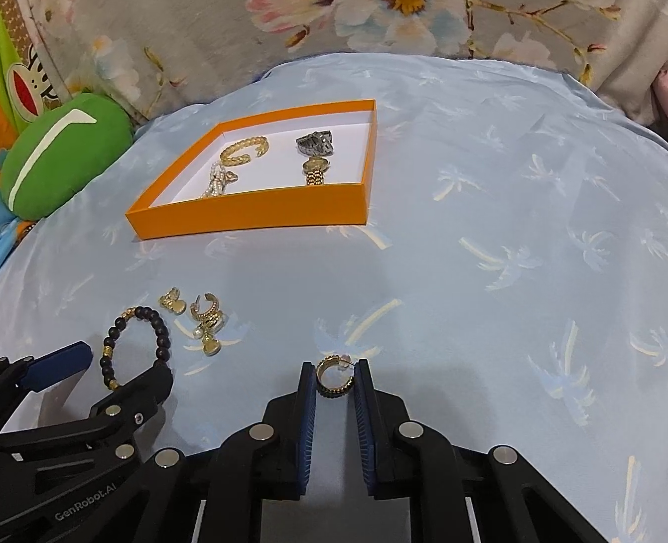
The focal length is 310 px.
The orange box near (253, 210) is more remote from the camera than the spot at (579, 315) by 8.0 cm.
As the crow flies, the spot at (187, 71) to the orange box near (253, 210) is 49.9 cm.
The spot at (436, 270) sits 16.4 cm from the camera.
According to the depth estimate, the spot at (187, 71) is 46.5 cm from the camera.
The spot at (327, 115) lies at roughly 33.7 cm from the camera.
